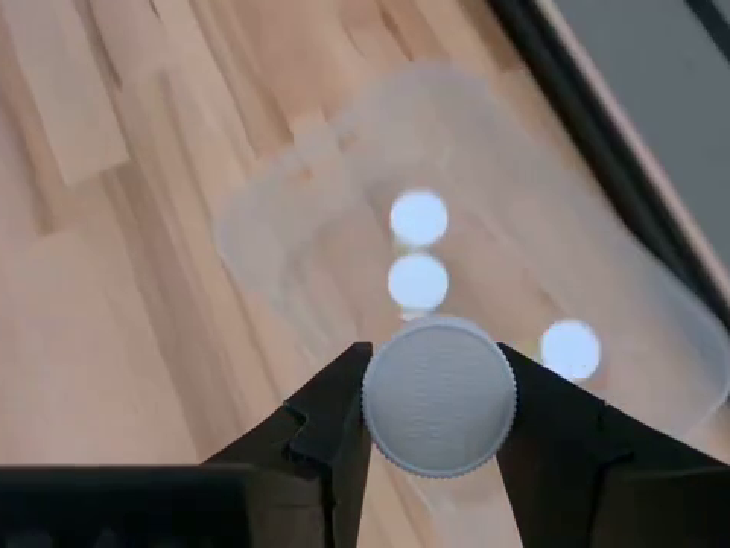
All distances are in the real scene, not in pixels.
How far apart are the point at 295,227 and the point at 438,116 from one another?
0.114 metres

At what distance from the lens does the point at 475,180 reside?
0.985 feet

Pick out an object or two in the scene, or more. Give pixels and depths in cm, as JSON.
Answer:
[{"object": "white ribbed cap", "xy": [440, 399], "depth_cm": 7.9}]

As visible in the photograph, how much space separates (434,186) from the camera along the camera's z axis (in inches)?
11.80

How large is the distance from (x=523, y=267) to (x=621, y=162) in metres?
0.086

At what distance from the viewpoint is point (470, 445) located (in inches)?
3.09

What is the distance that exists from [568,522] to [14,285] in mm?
324

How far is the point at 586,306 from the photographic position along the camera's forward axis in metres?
0.279

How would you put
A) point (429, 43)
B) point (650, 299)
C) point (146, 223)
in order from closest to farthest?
point (650, 299), point (146, 223), point (429, 43)

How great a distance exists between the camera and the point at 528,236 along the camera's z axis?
0.290m

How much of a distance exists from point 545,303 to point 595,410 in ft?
0.723

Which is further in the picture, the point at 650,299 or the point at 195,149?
the point at 195,149

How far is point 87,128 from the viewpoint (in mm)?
317

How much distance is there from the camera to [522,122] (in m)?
0.309

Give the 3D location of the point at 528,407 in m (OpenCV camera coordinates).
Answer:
(0.027, 0.022, 0.079)

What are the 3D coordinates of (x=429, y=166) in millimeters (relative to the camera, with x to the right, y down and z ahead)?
(40, -66, 303)

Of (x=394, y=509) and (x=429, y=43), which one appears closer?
(x=394, y=509)

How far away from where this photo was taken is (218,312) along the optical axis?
0.285m
